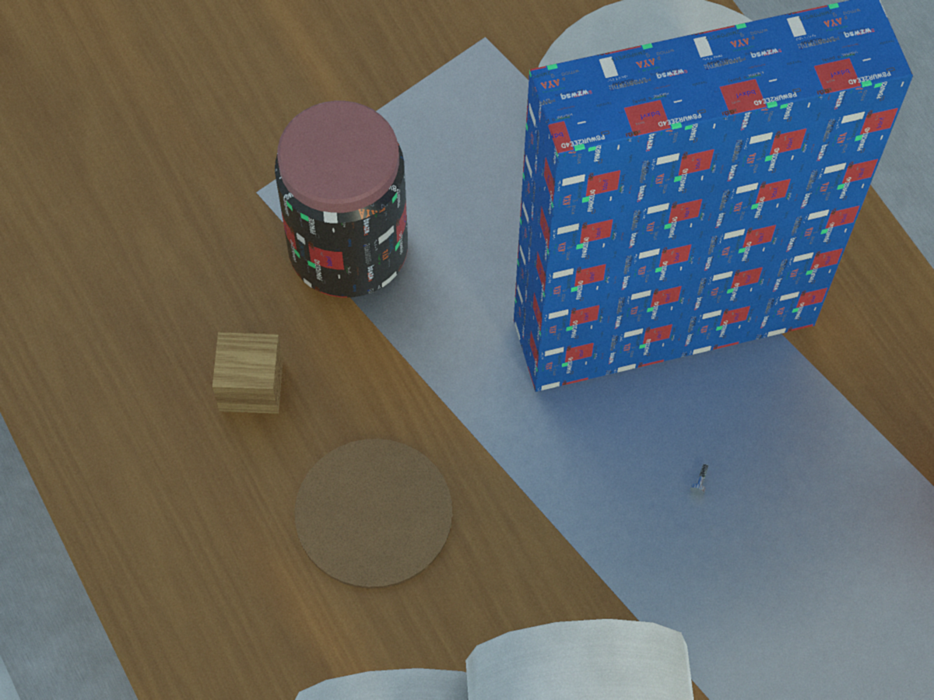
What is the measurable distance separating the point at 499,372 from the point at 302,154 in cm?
19.9

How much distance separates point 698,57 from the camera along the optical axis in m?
0.966

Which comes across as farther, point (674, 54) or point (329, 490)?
point (329, 490)

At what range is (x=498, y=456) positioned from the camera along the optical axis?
118.6cm

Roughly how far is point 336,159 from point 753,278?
268mm

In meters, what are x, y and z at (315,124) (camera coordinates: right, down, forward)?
(-0.094, -0.141, 1.146)

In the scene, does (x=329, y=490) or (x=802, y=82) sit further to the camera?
(x=329, y=490)

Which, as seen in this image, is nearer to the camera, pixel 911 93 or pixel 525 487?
pixel 525 487

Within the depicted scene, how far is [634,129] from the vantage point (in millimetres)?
947

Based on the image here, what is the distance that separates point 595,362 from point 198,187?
30.8cm

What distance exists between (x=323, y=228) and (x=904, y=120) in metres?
1.427

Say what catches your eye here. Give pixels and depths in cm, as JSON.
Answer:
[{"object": "block", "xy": [247, 372], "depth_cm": 116.9}, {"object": "jar", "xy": [342, 198], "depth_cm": 112.3}]

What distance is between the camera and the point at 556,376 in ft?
3.912

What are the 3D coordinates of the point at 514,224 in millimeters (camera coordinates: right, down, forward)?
(33, -86, 1261)

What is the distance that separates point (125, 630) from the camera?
113.5cm

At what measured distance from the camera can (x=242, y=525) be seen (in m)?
1.165

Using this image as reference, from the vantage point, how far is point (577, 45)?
4.295 ft

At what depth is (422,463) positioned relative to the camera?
46.46 inches
